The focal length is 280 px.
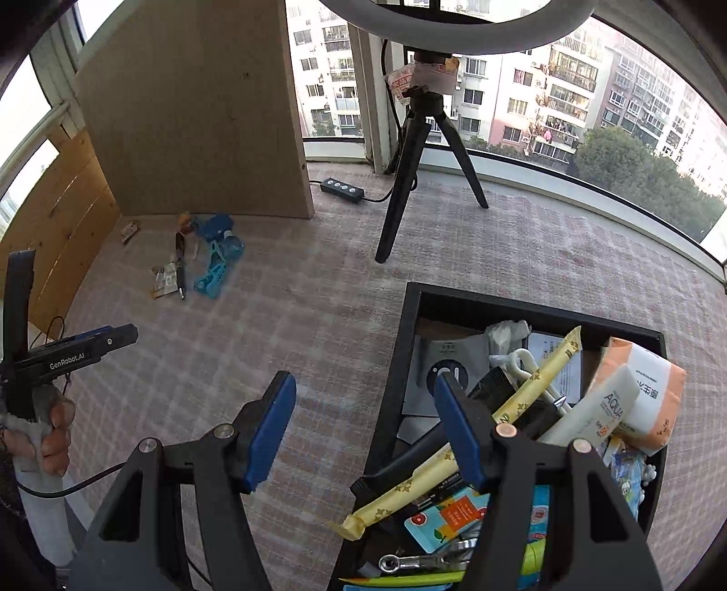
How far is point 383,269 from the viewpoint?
0.312 metres

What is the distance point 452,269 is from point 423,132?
0.501 ft

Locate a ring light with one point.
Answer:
(454, 27)

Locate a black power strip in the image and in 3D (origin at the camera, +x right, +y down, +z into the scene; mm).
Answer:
(342, 188), at (-31, -159, 368)

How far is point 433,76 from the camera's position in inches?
6.89

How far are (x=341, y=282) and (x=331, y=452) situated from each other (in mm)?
179

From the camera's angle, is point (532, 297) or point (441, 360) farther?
point (532, 297)

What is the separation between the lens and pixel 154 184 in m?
0.373

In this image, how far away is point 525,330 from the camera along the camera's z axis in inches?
8.68

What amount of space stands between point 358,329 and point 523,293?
18.9 cm

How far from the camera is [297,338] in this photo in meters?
0.283

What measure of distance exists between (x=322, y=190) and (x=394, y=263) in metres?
0.171

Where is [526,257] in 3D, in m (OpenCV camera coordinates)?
(0.199, -0.055, 0.300)

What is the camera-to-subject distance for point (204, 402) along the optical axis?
257 millimetres

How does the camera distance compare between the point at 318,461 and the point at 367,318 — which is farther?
the point at 367,318

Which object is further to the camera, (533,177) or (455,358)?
(533,177)

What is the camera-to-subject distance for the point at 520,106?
277 millimetres

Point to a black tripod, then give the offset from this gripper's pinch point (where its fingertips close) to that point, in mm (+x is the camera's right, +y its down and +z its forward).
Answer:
[409, 181], offset (43, -157, 128)

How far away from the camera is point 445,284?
29.5 cm

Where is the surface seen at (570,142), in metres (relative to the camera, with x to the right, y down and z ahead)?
(0.312, -0.243, 0.285)
